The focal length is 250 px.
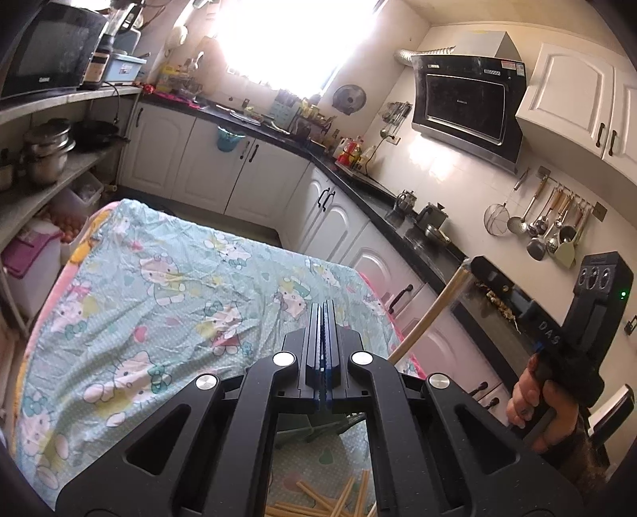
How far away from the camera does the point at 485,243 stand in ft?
3.370

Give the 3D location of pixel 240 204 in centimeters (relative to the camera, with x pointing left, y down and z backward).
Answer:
(54.2, -34.5, -163.4)

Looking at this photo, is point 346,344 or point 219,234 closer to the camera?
point 346,344

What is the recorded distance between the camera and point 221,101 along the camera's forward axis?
5.207 feet

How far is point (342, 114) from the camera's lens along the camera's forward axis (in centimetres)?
192.9

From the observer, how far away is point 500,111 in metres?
0.808

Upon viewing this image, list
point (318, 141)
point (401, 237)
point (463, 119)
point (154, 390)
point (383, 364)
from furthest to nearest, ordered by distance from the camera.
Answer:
point (318, 141) > point (463, 119) > point (401, 237) > point (154, 390) > point (383, 364)

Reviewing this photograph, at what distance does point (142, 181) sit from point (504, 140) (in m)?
2.131

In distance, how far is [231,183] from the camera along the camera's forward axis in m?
1.515

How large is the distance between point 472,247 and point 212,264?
46.65 inches

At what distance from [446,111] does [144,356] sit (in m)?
1.723

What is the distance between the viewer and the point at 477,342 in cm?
49.4

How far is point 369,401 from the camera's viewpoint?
6.4cm

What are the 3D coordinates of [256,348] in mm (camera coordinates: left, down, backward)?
(102, 157, -375)

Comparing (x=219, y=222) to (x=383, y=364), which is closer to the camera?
(x=383, y=364)

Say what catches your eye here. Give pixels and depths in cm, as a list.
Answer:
- cloth-covered bench [159, 278]: 37.7 cm

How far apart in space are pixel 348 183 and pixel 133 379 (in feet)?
3.899

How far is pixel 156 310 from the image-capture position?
0.324m
